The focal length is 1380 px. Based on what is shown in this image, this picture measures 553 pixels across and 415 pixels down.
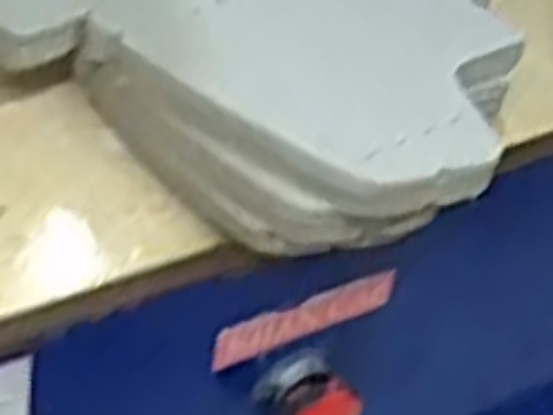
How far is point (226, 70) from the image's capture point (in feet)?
1.599

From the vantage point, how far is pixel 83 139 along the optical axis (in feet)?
1.720

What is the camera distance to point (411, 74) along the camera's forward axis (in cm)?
50.3

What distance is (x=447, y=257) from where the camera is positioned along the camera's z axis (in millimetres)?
543

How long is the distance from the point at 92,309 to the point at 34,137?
10.3cm

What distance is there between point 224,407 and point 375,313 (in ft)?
0.229

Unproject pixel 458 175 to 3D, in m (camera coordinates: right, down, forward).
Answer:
(0.059, -0.011, 0.462)

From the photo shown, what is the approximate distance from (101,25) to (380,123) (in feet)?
0.371

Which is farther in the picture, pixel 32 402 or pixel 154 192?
pixel 154 192

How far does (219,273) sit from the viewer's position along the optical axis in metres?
0.482

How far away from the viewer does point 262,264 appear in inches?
19.00

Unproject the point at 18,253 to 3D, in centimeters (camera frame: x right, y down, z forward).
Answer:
(-9.0, 1.6, 47.5)

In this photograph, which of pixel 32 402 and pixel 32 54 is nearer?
pixel 32 402

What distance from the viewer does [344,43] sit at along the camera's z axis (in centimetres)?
50.5

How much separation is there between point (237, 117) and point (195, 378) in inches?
4.27

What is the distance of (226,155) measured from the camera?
477 millimetres

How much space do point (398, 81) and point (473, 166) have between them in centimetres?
4.6

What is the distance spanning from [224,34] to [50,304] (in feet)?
0.414

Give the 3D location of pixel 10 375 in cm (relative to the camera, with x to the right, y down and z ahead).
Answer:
(-8.5, 5.4, 43.7)

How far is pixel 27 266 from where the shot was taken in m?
0.469
